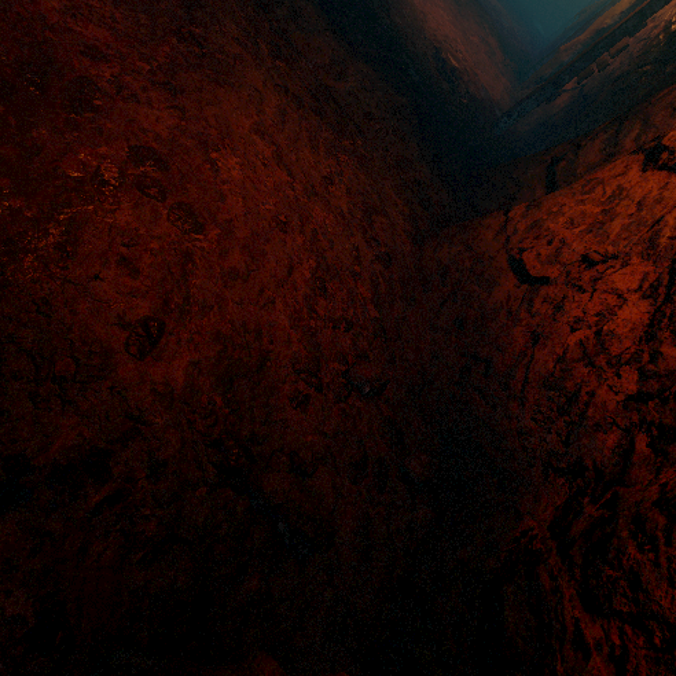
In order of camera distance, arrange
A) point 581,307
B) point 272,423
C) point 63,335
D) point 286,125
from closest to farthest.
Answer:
point 63,335, point 272,423, point 581,307, point 286,125

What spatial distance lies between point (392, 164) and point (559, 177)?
5.54ft

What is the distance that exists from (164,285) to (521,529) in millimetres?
2130

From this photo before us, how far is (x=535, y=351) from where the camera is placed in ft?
9.66

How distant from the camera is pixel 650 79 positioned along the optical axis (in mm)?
5883

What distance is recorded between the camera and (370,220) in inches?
150

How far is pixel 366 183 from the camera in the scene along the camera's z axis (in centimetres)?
400

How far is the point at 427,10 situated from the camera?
834 centimetres

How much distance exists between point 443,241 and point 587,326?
1534 millimetres

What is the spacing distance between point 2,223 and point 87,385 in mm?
810

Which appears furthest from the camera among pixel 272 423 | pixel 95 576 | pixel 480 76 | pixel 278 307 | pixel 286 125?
pixel 480 76

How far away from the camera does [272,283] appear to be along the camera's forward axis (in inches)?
104

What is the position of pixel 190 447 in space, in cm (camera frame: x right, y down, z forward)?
(-67, 49, 196)

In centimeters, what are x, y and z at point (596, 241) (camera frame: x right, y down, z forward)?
(177, -68, 313)

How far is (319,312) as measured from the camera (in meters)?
2.90

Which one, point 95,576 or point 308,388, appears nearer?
point 95,576

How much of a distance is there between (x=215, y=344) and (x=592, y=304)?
2.34 metres

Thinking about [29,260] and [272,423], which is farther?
[272,423]

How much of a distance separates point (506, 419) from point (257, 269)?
5.80 ft

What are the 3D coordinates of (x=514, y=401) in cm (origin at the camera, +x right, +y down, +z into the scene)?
(108, 38, 281)

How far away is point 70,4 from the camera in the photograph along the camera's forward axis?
2.49 metres

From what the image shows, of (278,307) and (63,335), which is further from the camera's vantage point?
(278,307)

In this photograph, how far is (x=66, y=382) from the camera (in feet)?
5.70
